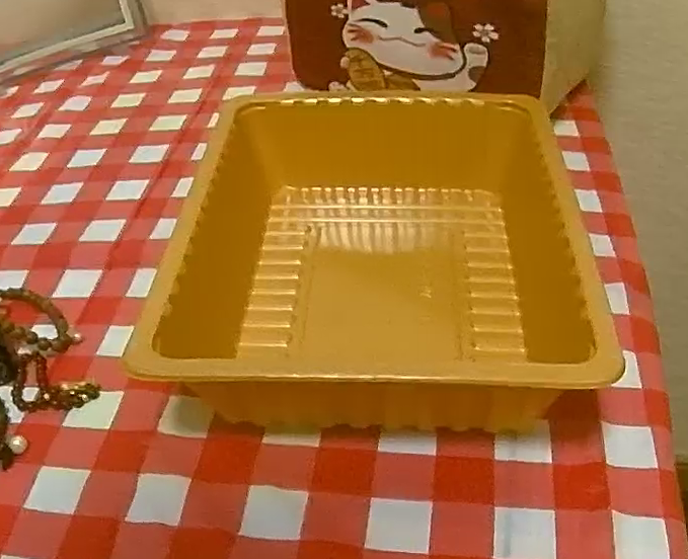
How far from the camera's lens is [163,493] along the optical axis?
12.72 inches

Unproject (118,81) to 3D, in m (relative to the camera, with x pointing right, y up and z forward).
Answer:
(-0.212, 0.203, 0.711)

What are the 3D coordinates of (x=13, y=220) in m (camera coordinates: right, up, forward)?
(-0.240, 0.052, 0.526)

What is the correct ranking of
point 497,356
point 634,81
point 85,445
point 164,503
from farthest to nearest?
1. point 634,81
2. point 497,356
3. point 85,445
4. point 164,503

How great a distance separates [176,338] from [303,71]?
36.9cm

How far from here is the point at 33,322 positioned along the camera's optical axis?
0.43 metres

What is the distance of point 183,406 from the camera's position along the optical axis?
36.8cm

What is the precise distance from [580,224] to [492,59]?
8.23 inches

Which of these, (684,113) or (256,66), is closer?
(256,66)

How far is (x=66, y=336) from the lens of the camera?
0.41 metres

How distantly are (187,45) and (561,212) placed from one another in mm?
522

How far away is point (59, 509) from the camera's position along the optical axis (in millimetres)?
317

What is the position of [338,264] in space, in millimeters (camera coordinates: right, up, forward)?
(-3, 9, 450)

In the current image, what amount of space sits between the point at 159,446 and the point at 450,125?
0.28m

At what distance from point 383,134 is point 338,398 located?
0.22 metres

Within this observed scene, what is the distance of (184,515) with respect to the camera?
314 millimetres

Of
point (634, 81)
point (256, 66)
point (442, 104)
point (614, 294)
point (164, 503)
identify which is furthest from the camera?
point (634, 81)

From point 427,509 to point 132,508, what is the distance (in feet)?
0.43

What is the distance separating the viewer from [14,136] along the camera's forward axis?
2.108 ft

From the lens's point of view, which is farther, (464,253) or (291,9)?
(291,9)

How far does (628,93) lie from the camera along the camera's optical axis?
816mm

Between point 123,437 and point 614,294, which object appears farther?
point 614,294

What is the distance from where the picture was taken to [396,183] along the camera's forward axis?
0.51 meters
